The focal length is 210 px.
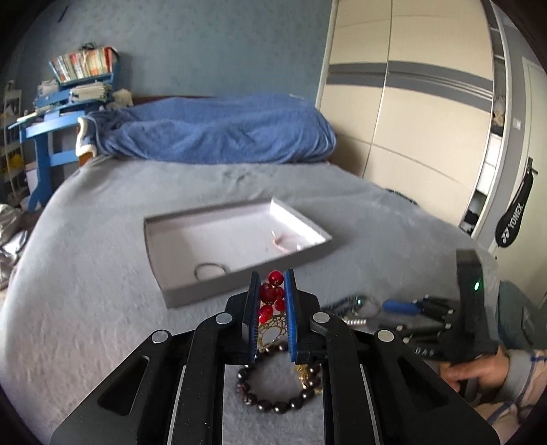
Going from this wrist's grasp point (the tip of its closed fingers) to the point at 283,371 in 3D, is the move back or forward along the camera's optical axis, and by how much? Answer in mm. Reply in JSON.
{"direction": "forward", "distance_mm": 51}

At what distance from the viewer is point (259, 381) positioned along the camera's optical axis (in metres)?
0.17

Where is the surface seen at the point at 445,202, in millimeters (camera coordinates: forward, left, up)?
(1000, -1086, 152)

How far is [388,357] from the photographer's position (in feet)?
0.16

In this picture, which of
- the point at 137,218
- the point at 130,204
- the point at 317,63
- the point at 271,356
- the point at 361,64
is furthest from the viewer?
the point at 317,63

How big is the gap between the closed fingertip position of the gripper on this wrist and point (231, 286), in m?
0.15

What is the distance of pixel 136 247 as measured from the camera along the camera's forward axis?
310mm

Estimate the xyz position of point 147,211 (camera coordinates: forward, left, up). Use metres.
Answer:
(0.423, 0.291, 0.033)

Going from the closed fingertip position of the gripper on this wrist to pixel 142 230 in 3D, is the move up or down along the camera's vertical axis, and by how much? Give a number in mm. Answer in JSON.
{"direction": "up", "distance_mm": 27}

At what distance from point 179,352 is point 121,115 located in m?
1.32

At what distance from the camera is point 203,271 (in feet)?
0.97

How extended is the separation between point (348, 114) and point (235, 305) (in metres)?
1.98

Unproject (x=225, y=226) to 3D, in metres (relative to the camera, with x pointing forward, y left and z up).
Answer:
(0.415, 0.096, -0.001)

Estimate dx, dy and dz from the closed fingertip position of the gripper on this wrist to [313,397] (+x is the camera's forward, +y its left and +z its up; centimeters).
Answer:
(2.2, -3.9, -13.3)

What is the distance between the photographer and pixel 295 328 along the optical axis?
0.234 feet

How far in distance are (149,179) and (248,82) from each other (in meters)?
1.47

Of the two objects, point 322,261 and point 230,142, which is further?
point 230,142

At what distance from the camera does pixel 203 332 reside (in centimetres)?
6.5

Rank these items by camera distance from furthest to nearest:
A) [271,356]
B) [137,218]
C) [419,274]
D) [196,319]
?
[137,218], [419,274], [196,319], [271,356]

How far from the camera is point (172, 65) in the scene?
1.18 metres

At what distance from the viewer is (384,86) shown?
1218mm

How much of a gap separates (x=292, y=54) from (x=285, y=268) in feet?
6.95

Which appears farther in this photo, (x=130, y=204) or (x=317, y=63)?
(x=317, y=63)

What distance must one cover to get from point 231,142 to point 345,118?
1.26m

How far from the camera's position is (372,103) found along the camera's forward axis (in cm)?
136.7

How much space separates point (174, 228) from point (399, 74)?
1753mm

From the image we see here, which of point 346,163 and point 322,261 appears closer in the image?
point 322,261
